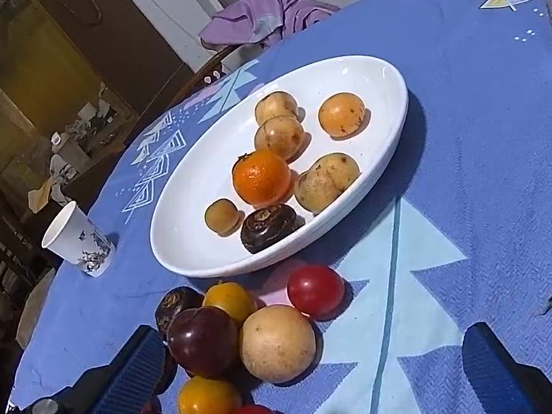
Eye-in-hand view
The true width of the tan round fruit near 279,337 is 4.1 centimeters.
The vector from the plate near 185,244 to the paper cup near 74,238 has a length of 19.2 centimeters.
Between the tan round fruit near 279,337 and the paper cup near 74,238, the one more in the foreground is the tan round fruit.
